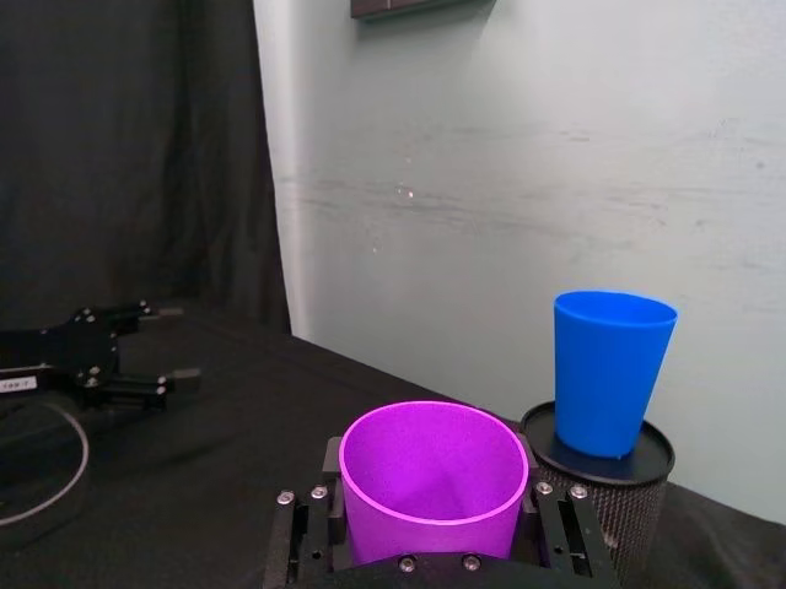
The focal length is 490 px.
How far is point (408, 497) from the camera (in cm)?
16.7
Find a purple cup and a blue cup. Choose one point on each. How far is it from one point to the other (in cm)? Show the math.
Purple cup: at (435, 471), depth ≈ 16.6 cm
Blue cup: at (612, 336), depth ≈ 23.7 cm
Offset across the image ≈ 10.2 cm
Depth offset = 23.7 - 16.6 = 7.1 cm
Distance = √(offset across the image² + depth offset²) = √(10.2² + 7.1²) = 12.4 cm
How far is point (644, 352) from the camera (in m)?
0.238
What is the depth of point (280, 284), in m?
1.030
